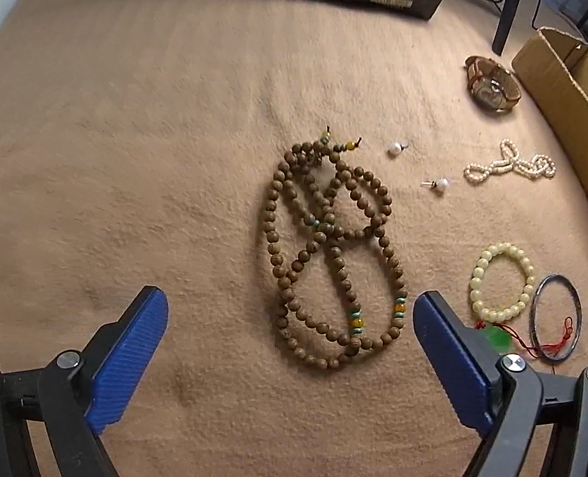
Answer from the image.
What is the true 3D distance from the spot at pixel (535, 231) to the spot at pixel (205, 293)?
They're about 9.6 inches apart.
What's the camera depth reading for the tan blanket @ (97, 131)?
Depth: 7.5 inches.
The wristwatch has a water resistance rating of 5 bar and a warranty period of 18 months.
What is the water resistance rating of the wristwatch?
The wristwatch has a water resistance rating of 5 bar.
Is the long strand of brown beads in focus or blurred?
Focused
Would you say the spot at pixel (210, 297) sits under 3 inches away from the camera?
No.
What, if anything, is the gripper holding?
Nothing
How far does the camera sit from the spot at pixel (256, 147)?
8.0 inches.
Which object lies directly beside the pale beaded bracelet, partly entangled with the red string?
A thin metallic bangle
